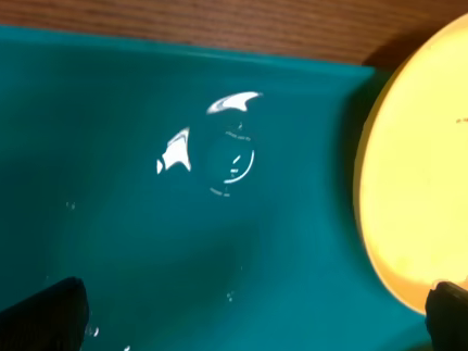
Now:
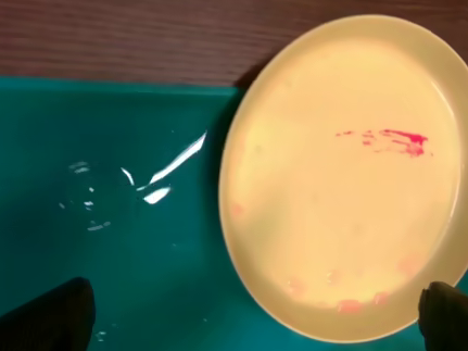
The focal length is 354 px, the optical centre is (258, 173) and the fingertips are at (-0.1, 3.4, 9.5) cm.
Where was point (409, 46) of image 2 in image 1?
out of view
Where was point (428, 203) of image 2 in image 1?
out of view
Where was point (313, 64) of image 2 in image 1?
[450, 50]
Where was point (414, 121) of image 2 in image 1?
out of view
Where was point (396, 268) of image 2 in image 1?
out of view
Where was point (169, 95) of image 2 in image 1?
[313, 71]
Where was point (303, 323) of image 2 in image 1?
[408, 297]
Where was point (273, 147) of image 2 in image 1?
[400, 128]
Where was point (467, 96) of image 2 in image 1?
out of view
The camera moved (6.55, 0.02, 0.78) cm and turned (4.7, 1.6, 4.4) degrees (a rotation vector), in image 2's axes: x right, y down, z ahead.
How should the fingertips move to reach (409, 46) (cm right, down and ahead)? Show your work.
Match in image 1: out of view, so can't triangulate
Estimated depth ~ 20.7 cm
Right of the camera = (x - centre x) * depth / focal length = (409 - 258) * 20.7 / 354 = 8.8 cm
Down from the camera = (y - centre y) * depth / focal length = (46 - 173) * 20.7 / 354 = -7.4 cm
From the fingertips = (right, down, depth) - fingertips = (8.8, -7.4, 20.7) - (-0.1, 3.4, 9.5) = (8.9, -10.8, 11.2) cm
Is that point where the fingertips would close? no
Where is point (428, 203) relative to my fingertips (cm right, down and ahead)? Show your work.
Match in image 1: out of view, so can't triangulate
Estimated depth ~ 23.6 cm
Right of the camera = (x - centre x) * depth / focal length = (428 - 258) * 23.6 / 354 = 11.3 cm
Down from the camera = (y - centre y) * depth / focal length = (203 - 173) * 23.6 / 354 = 2.0 cm
From the fingertips = (right, down, depth) - fingertips = (11.3, 2.0, 23.6) - (-0.1, 3.4, 9.5) = (11.4, -1.4, 14.1) cm
Is that point where the fingertips would close? no
